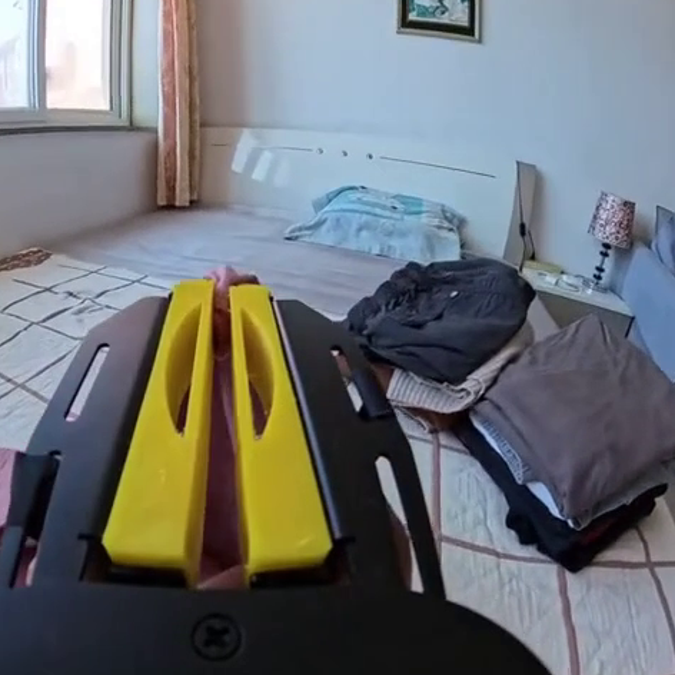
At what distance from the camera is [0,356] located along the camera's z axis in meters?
0.652

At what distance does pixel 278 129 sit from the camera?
221.1 centimetres

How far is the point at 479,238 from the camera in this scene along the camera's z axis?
2.169 meters

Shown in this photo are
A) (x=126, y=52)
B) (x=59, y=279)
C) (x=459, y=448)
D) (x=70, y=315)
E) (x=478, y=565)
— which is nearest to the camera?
(x=478, y=565)

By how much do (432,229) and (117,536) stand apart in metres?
1.991

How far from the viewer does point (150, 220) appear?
186.5 centimetres

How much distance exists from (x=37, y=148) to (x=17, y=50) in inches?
22.99

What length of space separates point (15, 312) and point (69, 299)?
0.161 m

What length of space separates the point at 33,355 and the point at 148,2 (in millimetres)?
2380

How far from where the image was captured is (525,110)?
1.941 metres

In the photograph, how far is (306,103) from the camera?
7.024 feet

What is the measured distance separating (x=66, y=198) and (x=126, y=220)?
392mm

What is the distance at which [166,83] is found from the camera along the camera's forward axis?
1.853 metres

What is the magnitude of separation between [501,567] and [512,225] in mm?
2012

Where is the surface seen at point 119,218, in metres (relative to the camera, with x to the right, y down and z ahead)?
(-1.122, -0.647, 1.844)

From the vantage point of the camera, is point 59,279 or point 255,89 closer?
point 59,279

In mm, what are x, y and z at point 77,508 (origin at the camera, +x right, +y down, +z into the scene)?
(-43, 30, 55)

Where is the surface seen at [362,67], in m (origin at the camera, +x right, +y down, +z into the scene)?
(0.221, -1.501, 2.012)

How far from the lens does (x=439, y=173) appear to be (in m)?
2.133

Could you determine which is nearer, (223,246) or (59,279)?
(59,279)

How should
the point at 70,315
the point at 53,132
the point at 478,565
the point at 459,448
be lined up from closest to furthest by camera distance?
the point at 478,565 → the point at 459,448 → the point at 70,315 → the point at 53,132

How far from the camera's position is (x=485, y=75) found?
6.280ft

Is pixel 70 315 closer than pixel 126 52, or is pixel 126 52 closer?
pixel 70 315
